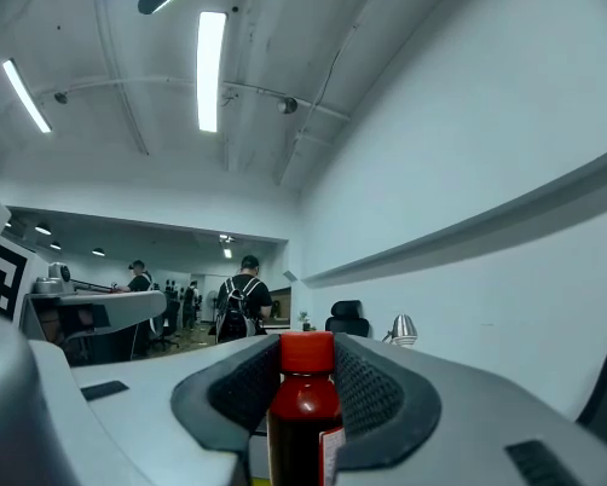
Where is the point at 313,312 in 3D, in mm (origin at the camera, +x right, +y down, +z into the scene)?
(146, 1002, 2525)

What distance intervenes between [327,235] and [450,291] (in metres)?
1.405

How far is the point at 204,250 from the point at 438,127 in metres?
5.935

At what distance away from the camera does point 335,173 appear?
79.54 inches

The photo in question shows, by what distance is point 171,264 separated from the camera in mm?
4841

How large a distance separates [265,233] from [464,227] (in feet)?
8.521

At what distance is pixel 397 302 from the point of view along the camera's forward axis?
118.1 centimetres

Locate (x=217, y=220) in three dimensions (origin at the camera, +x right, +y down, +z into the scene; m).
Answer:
(-1.361, -0.355, 2.722)

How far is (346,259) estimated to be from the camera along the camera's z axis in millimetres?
1623

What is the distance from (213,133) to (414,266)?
3100mm

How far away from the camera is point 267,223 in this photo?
2.971 metres

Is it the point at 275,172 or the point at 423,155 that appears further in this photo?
the point at 275,172

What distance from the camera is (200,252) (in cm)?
521.0

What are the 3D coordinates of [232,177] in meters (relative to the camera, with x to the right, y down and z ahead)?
(-1.226, -1.144, 2.970)

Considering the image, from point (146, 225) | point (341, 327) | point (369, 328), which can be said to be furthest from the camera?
point (146, 225)

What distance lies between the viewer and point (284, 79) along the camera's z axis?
1.616 m

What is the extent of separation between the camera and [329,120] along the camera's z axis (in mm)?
1881

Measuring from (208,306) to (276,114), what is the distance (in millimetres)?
5125

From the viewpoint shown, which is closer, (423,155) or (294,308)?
(423,155)

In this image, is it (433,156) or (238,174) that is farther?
(238,174)

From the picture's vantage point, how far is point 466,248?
76.9cm

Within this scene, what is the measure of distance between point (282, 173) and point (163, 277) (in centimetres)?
475.4

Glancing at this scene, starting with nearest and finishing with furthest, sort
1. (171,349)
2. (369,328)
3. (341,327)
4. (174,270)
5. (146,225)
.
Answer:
1. (369,328)
2. (341,327)
3. (146,225)
4. (171,349)
5. (174,270)
